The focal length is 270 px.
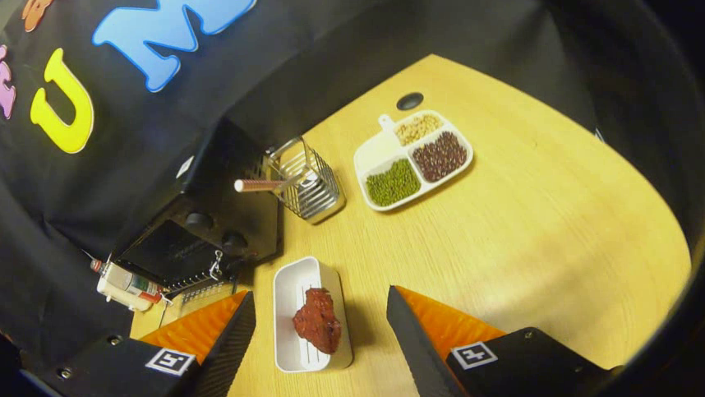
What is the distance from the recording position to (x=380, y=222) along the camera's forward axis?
323mm

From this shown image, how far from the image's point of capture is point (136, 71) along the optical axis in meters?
0.390

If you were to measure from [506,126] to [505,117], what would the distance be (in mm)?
23

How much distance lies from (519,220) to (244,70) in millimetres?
574

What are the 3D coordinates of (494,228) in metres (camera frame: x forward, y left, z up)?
(0.236, -0.143, -0.035)

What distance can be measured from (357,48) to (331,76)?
93mm

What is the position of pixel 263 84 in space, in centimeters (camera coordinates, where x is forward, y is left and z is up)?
(49.7, 18.8, 28.1)

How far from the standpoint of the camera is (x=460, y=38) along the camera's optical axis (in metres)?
0.458

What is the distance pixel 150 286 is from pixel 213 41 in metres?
0.643

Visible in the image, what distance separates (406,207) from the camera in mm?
314

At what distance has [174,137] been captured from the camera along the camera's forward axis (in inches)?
20.98

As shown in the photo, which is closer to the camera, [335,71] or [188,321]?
[188,321]

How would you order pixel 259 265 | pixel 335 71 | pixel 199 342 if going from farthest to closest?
pixel 335 71, pixel 259 265, pixel 199 342

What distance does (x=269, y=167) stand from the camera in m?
0.483

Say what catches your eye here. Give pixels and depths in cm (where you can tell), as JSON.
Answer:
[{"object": "white ribbed tray", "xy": [290, 288], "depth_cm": 30.1}, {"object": "oven", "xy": [207, 226], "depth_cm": 30.4}, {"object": "wire utensil basket", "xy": [306, 181]}, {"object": "wooden table", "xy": [528, 226], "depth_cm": 21.3}, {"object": "plastic bottle", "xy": [125, 283], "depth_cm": 41.0}]

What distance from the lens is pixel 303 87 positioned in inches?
20.44

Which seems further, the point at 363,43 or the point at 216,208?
the point at 363,43

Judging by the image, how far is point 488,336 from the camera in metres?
0.086
